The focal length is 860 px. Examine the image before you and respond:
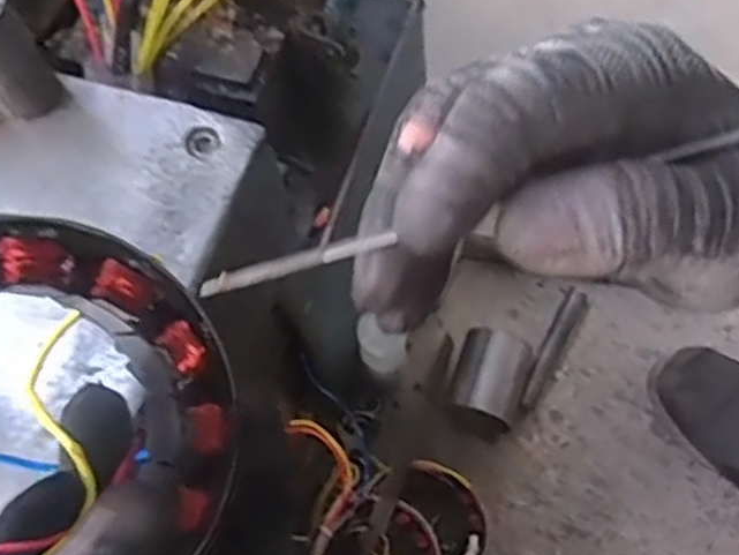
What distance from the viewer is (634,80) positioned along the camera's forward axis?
21.2 cm

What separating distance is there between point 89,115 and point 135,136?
0.106 ft

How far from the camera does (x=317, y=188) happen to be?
673 millimetres

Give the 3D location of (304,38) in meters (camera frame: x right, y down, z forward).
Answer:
(-0.046, -0.172, 0.644)

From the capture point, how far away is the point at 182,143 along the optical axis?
0.492 meters

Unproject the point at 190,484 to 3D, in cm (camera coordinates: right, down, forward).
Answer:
(-5.2, 6.1, 25.1)

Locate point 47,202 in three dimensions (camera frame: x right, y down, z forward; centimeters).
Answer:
(-17.5, -4.0, 48.5)

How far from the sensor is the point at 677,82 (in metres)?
0.216

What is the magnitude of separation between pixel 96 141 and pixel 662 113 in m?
0.364

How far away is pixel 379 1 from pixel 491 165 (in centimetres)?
59.3

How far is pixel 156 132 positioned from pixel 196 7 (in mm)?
176

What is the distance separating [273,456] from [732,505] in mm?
444

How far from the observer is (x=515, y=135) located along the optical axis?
0.208m

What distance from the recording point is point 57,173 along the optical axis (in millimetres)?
492

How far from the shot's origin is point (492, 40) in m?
1.072

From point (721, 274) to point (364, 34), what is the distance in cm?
59.3

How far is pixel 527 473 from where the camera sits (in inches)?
32.52

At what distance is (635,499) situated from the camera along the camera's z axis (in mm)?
807
